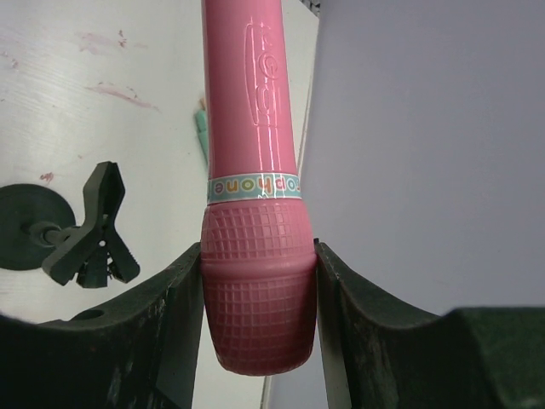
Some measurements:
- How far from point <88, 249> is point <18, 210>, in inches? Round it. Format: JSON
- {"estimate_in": 11}
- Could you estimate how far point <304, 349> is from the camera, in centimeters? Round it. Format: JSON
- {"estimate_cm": 12}
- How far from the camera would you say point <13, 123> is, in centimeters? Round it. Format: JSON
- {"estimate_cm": 42}
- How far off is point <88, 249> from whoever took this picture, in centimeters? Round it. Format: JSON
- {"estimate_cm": 20}
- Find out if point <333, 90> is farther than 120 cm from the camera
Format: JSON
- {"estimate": false}
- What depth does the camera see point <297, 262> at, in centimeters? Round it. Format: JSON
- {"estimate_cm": 12}
